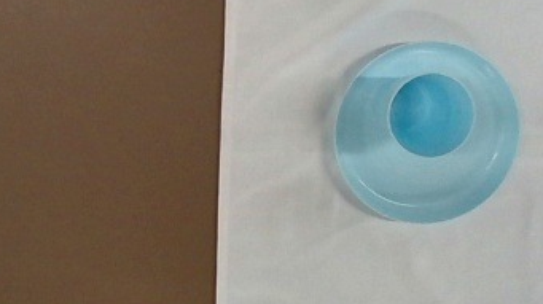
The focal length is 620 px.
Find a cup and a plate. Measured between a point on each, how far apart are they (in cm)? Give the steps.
Cup: at (430, 113), depth ≈ 60.5 cm
Plate: at (368, 174), depth ≈ 62.8 cm
Offset in the image plane ≈ 8.3 cm
Depth offset = 62.8 − 60.5 = 2.3 cm
Straight-line distance = √(offset in the image plane² + depth offset²) = √(8.3² + 2.3²) = 8.6 cm
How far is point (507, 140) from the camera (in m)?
0.624
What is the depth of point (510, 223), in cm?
64.2
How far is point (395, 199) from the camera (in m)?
0.633
